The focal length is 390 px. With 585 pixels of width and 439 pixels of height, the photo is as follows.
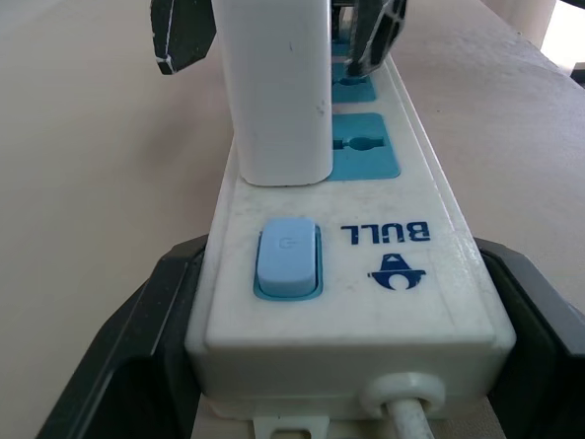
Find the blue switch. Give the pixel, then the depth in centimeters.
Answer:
[287,260], 7.1 centimeters

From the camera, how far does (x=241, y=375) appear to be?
69 mm

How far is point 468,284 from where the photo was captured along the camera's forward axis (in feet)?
0.228

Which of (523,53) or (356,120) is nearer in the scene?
(356,120)

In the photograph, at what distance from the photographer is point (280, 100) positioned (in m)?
0.081

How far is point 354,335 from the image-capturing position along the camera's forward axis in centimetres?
6.4

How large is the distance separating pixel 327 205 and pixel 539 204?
88 mm

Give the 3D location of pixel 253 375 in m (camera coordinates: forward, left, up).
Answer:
(0.069, 0.007, -0.028)

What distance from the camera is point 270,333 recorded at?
2.55 inches

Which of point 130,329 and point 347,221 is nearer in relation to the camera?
point 130,329

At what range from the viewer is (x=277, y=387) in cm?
7.1

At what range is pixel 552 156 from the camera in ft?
0.491

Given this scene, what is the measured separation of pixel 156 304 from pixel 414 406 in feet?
0.154

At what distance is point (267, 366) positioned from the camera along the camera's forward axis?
67mm

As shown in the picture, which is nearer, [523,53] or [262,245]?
[262,245]

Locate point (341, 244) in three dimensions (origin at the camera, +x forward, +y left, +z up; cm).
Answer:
(7.8, -1.0, -0.5)
